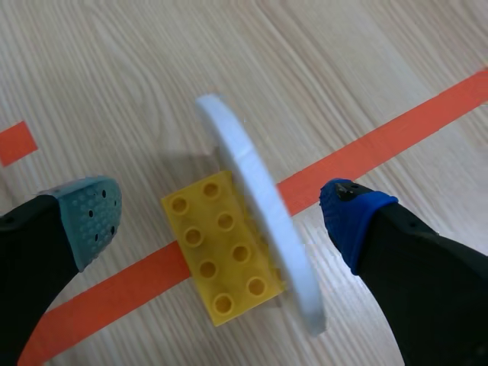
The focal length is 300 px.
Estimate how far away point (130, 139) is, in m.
0.176
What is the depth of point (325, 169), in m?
0.181
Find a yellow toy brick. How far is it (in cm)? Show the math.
Pixel: (223, 245)
Edge pixels: (193, 185), (251, 308)
Size in pixels = √((251 − 193)² + (308 − 185)²) = 136 px
Actual size ≈ 6.5 cm
Distance from the camera = focal length × actual size ÷ size in pixels = 300 × 6.5 ÷ 136 = 14.3 cm
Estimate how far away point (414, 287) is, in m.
0.076
